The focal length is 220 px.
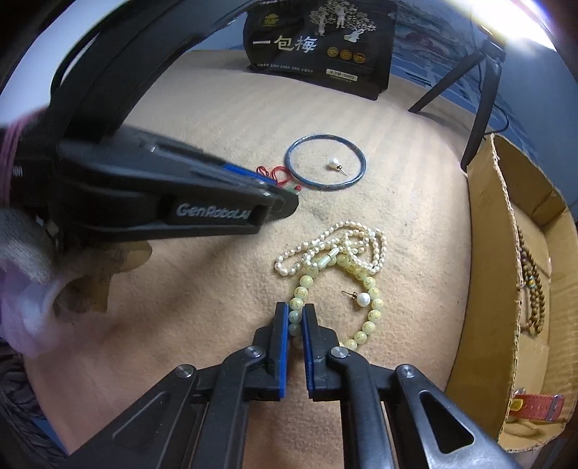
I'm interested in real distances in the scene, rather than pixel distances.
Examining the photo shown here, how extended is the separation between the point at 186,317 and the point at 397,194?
0.599ft

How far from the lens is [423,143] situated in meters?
0.201

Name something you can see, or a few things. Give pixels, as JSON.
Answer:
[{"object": "white pearl necklace", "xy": [340, 245]}, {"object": "open cardboard box", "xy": [524, 274]}, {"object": "red strap", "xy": [538, 406]}, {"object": "pale green bead bracelet", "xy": [372, 310]}]

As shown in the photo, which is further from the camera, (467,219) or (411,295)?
(467,219)

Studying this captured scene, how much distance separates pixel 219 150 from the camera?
191 millimetres

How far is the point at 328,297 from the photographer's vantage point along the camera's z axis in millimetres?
131

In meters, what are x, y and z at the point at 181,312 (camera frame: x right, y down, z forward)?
(-0.071, 0.040, 0.127)

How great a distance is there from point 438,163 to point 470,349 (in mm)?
187

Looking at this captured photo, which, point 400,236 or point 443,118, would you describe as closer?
point 400,236

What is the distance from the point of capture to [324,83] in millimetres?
256

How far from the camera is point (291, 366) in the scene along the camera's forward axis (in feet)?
0.376

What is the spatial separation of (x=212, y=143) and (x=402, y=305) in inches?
8.68

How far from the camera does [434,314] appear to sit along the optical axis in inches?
4.81

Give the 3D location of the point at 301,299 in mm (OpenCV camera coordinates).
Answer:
(6, 29, 128)

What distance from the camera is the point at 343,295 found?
0.430 feet

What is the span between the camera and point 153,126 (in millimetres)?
226

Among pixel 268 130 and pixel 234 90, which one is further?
pixel 234 90
